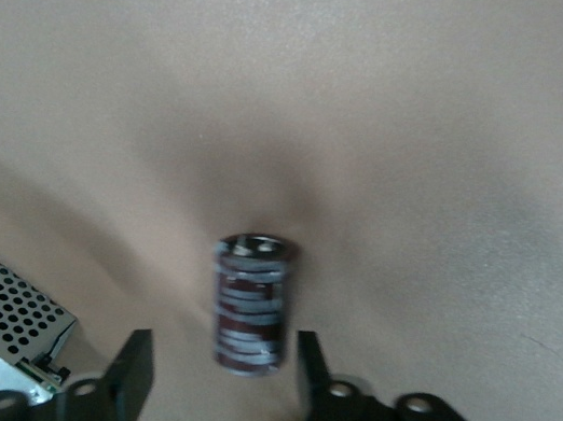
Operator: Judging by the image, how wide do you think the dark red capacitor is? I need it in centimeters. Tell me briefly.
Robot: The dark red capacitor: about 2.7cm.
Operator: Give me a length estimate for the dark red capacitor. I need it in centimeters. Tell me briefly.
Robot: I'd say 5.2cm.
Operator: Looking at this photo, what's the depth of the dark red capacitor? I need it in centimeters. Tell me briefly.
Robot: Estimated at 14.8cm.
